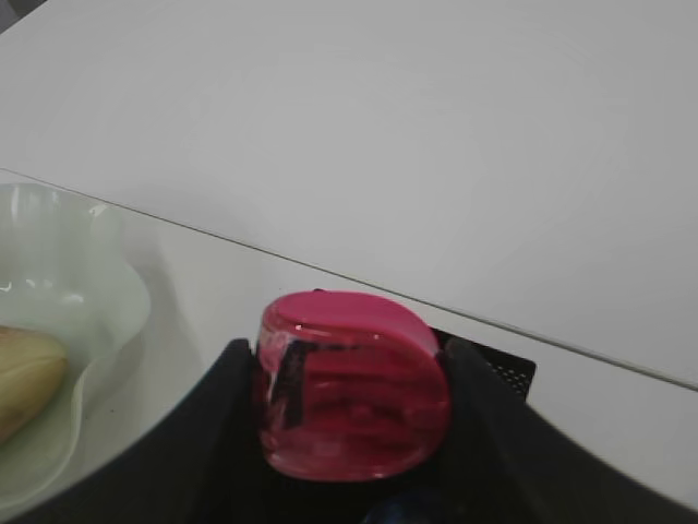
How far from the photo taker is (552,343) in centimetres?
26.5

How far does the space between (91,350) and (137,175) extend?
14.9 centimetres

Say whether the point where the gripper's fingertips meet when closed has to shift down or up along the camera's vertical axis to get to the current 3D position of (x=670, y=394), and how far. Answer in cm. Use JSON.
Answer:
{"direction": "down", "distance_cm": 4.3}

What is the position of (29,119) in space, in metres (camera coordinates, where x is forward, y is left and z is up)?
(0.464, 0.276, 0.104)

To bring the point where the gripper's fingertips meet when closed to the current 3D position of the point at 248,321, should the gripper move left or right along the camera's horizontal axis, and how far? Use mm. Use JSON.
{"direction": "left", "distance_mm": 57}

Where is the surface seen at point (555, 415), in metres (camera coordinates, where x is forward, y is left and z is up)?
(0.242, -0.092, -0.078)

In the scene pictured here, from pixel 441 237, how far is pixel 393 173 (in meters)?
0.065

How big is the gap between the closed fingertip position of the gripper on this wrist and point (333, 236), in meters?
0.212

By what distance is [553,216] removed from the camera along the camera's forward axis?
316 millimetres

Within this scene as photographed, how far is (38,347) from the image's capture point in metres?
0.262

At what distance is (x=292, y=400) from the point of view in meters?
0.103

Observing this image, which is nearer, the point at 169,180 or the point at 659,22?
the point at 169,180

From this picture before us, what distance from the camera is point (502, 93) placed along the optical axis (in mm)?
397

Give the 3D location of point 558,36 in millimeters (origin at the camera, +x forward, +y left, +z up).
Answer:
(432, -166, 164)

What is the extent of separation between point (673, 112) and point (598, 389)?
213mm

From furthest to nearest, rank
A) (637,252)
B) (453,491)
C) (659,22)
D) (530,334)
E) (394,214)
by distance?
(659,22)
(394,214)
(637,252)
(530,334)
(453,491)

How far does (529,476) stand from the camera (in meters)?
0.068

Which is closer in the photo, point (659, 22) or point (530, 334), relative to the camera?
point (530, 334)

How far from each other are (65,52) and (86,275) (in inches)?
12.87

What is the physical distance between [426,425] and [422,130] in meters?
0.304

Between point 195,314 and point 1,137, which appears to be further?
point 1,137

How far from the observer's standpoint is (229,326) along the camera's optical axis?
0.300 meters

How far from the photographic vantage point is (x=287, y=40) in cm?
48.7

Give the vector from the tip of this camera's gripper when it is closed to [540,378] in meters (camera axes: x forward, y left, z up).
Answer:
(0.133, -0.091, -0.039)

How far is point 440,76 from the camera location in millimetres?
420

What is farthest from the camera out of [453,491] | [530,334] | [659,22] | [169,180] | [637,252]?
[659,22]

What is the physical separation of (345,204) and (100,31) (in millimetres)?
375
